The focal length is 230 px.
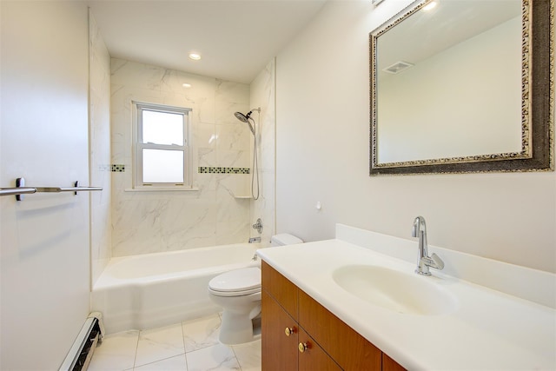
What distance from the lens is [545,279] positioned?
0.70 meters

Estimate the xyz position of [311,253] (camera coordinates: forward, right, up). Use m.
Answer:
(1.21, 0.17, -0.35)

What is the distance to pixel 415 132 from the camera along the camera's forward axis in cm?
111

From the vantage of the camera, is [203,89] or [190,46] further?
[203,89]

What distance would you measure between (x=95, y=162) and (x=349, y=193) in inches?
81.5

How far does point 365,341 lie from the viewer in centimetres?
62

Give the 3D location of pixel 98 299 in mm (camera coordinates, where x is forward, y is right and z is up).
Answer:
(1854, -1437, -911)

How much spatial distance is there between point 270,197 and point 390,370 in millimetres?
2107

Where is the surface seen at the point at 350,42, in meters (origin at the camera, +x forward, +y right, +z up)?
(1.47, 0.46, 0.91)

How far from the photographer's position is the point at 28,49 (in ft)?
3.45

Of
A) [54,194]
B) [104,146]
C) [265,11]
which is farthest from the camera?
[104,146]

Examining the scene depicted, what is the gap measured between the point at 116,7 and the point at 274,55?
4.51 feet

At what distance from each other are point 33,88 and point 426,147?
185 cm

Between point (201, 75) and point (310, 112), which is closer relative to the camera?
point (310, 112)

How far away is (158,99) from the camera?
8.77 feet

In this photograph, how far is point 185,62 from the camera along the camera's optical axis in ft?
8.39

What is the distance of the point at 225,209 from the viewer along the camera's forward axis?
3041 millimetres

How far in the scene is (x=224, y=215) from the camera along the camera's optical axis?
9.96 ft

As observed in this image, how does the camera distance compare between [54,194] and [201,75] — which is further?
[201,75]

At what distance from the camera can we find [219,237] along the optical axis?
3.00 meters

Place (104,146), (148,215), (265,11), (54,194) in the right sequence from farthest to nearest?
(148,215) → (104,146) → (265,11) → (54,194)

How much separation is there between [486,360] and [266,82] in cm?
275

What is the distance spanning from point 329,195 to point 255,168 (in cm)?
149
